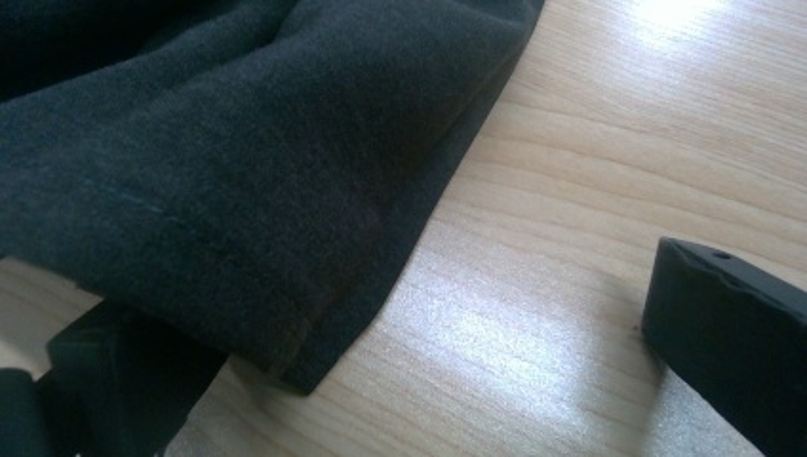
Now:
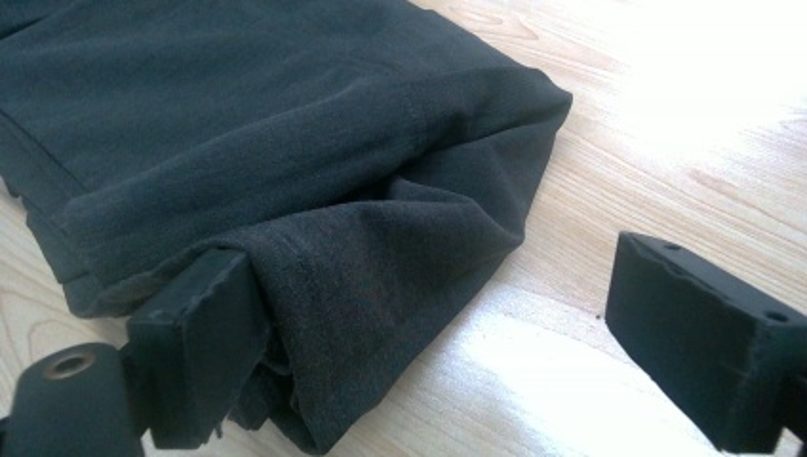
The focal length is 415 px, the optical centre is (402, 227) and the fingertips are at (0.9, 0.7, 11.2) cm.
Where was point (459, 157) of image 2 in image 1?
out of view
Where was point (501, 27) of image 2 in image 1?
out of view
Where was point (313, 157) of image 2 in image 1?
out of view
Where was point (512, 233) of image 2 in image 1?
[514, 20]
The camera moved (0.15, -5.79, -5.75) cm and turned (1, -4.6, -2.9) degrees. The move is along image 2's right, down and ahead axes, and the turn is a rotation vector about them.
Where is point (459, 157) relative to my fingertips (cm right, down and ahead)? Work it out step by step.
In image 1: out of view, so can't triangulate
Depth ~ 17.6 cm
Right of the camera = (x - centre x) * depth / focal length = (459 - 402) * 17.6 / 415 = 2.4 cm
Down from the camera = (y - centre y) * depth / focal length = (157 - 227) * 17.6 / 415 = -3.0 cm
From the fingertips = (right, down, depth) - fingertips = (2.4, -3.0, 17.6) - (0.9, 0.7, 11.2) = (1.5, -3.7, 6.4) cm
Would closing now pinch that exact spot? no
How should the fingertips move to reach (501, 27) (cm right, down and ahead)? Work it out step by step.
In image 1: out of view, so can't triangulate
Depth ~ 26.0 cm
Right of the camera = (x - centre x) * depth / focal length = (501 - 402) * 26.0 / 415 = 6.2 cm
Down from the camera = (y - centre y) * depth / focal length = (27 - 227) * 26.0 / 415 = -12.5 cm
From the fingertips = (right, down, depth) - fingertips = (6.2, -12.5, 26.0) - (0.9, 0.7, 11.2) = (5.3, -13.2, 14.8) cm
Would closing now pinch that exact spot? no
